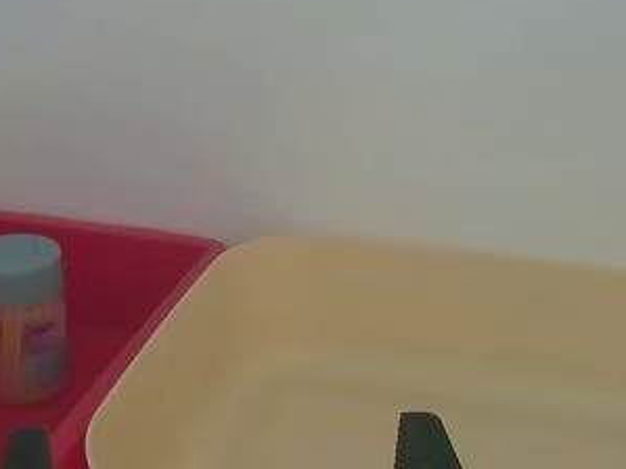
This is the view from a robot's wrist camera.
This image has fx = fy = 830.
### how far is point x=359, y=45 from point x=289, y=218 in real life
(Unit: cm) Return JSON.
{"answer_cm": 10.6}

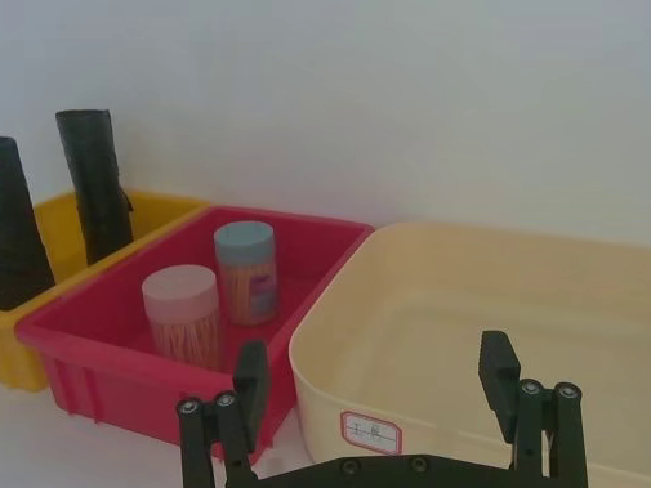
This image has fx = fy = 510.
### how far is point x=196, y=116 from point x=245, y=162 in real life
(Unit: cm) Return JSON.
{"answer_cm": 6.8}

